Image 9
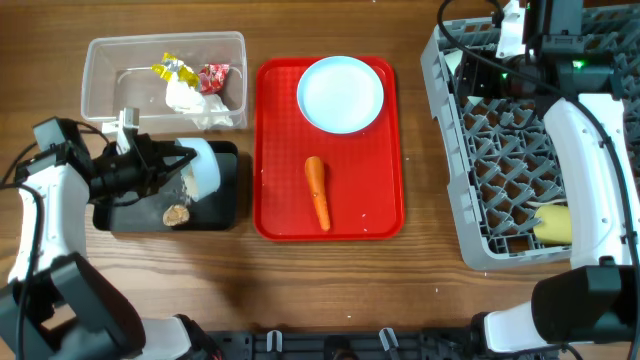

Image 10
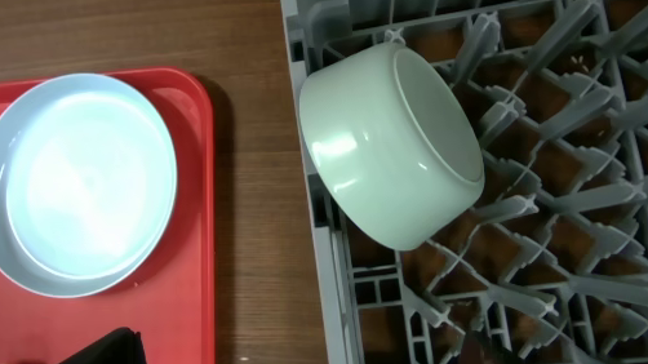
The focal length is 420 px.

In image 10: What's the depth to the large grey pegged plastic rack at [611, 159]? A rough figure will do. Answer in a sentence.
That's 279 millimetres.

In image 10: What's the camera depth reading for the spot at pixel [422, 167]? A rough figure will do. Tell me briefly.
Roughly 197 millimetres from the viewpoint.

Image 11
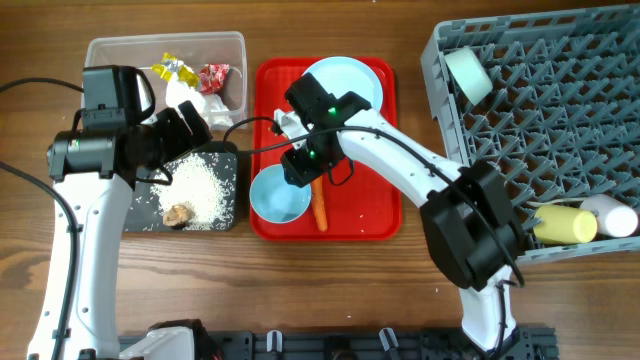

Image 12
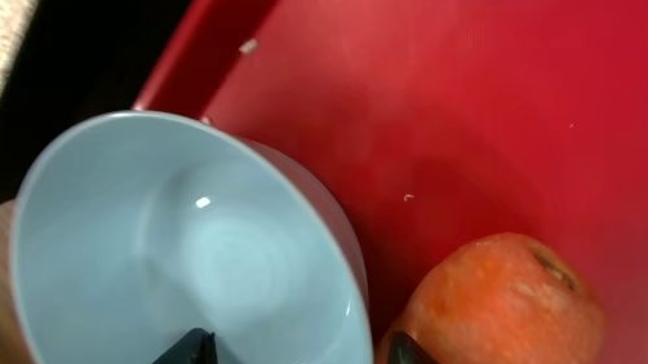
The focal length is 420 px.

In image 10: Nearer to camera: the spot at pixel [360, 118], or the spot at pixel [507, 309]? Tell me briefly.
The spot at pixel [360, 118], it seems.

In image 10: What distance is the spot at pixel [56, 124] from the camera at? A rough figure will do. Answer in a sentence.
Its depth is about 353 millimetres.

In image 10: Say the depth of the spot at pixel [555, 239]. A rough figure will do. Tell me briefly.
Estimated at 304 millimetres.

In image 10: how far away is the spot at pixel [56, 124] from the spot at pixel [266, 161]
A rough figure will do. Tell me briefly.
~193 millimetres

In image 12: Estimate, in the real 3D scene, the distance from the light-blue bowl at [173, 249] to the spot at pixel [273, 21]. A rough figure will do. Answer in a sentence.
I get 87 millimetres.

